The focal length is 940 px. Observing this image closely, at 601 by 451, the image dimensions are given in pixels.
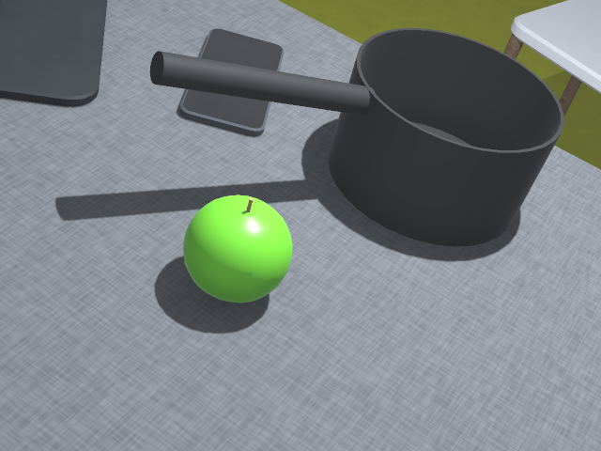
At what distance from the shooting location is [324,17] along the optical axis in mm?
2645

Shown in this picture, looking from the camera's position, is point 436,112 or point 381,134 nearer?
point 381,134

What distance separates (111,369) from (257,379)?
9.0 centimetres

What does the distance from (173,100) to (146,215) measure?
0.154m

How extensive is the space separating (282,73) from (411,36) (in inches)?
7.04

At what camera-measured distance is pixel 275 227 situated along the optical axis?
0.606 meters

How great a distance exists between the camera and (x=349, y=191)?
0.745 m

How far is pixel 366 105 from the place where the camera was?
27.45 inches

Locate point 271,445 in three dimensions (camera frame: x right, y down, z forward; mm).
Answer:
(-17, 129, 554)

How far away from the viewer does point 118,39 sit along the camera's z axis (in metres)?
0.847

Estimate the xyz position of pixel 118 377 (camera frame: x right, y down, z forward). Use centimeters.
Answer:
(-10.9, 9.1, 56.4)

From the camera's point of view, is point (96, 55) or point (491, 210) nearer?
point (491, 210)

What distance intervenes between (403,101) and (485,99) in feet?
0.234

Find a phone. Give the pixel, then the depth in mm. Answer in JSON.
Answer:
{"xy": [226, 106], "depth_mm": 793}

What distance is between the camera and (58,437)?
523 mm

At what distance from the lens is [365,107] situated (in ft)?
2.289

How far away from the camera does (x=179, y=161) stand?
73.6 centimetres

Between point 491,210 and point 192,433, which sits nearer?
point 192,433
